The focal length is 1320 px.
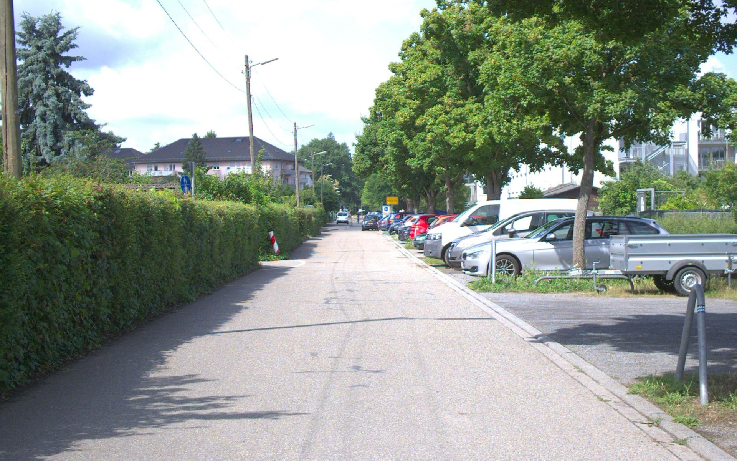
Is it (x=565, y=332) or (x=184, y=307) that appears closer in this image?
(x=565, y=332)

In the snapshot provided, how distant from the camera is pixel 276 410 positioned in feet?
32.3

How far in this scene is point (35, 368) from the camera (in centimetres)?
1137

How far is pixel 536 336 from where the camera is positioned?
15807 mm

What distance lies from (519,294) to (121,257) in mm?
11045

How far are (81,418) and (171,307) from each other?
9.36 metres

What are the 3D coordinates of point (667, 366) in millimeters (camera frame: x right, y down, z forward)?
(2900, 1343, 12653)

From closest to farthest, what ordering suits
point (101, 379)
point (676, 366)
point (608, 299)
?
point (101, 379), point (676, 366), point (608, 299)

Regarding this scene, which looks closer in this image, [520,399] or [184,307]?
[520,399]

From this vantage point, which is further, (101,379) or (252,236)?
(252,236)

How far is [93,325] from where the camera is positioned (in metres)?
13.5

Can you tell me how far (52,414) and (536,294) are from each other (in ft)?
51.0

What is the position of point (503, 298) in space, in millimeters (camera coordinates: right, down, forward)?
(2391, 1250, 22831)

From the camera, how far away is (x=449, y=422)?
9.46 m

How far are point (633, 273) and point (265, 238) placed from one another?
47.1ft

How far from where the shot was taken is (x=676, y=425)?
9.21 metres

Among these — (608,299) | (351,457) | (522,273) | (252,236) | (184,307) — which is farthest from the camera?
(252,236)

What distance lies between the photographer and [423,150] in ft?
183

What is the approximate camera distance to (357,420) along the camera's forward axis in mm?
9571

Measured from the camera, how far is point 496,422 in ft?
31.0

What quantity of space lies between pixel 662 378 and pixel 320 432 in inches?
153

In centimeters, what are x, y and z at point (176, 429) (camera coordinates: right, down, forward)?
(-131, 139, 907)

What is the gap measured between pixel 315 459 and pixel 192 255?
1281 cm
